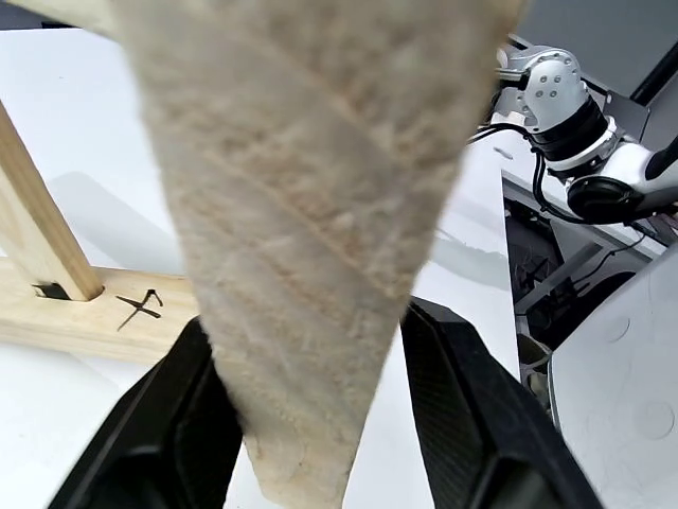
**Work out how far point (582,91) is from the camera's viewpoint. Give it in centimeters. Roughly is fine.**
Relative to the camera, point (582,91) sits at a depth of 31 centimeters.

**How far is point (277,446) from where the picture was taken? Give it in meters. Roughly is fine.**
The camera is separated from point (277,446) by 0.07 meters.

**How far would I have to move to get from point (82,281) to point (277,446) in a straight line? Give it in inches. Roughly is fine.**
The segment joining point (82,281) and point (277,446) has a length of 6 inches.

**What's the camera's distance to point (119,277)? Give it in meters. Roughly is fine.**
The camera is separated from point (119,277) by 0.18 meters.

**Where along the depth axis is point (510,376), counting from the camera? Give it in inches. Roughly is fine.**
Looking through the camera, point (510,376) is about 2 inches away.

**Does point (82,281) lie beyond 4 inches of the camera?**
yes

